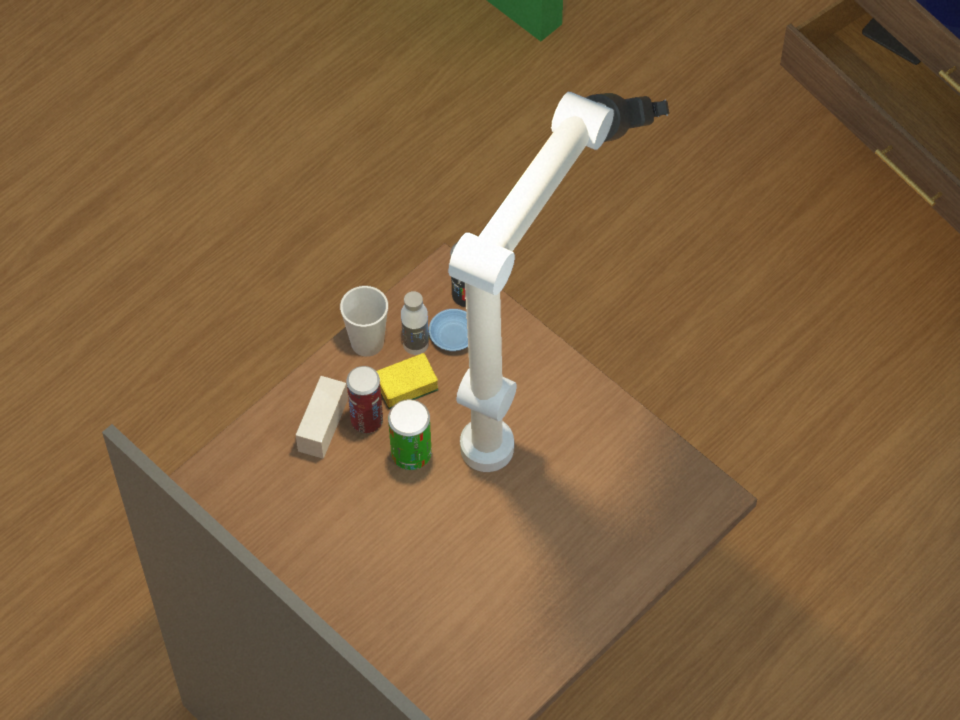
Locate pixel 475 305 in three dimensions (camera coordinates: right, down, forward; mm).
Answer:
(-6, -78, 3400)

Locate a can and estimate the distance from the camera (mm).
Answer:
[410, 434], 3715 mm

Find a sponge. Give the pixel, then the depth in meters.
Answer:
(407, 380), 3.862 meters

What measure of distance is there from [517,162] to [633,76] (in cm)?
34.9

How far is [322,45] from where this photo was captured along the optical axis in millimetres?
5310

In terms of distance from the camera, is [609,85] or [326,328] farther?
[609,85]

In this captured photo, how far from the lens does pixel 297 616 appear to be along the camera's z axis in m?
3.43

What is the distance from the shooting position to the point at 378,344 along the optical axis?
390.3 cm

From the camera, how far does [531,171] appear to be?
3.44 m

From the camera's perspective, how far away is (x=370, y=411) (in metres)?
3.79

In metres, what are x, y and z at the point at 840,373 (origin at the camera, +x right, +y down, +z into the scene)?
(0.742, 0.028, 4.863)

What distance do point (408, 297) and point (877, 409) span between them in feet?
4.51

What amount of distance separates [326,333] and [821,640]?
120.2 cm

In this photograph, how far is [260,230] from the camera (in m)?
5.05

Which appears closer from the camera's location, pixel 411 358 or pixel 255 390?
pixel 411 358

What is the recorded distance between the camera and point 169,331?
4.93 m

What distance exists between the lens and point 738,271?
4992 mm

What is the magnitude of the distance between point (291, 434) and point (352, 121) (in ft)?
4.90
